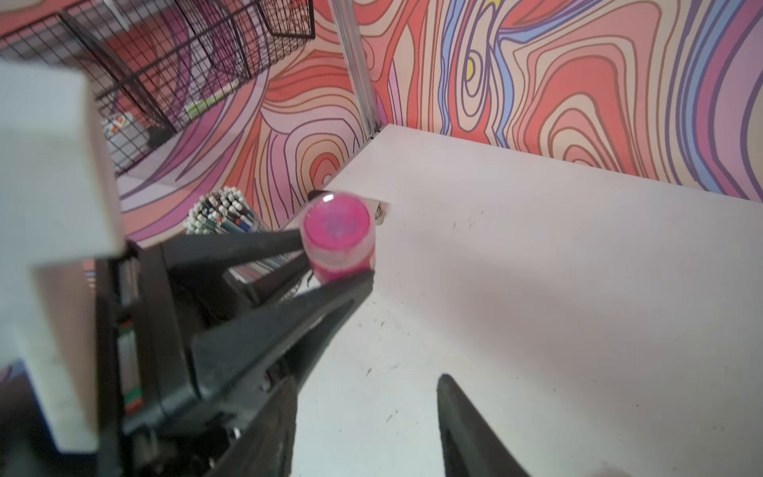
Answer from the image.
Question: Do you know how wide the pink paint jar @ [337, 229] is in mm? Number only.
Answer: 33

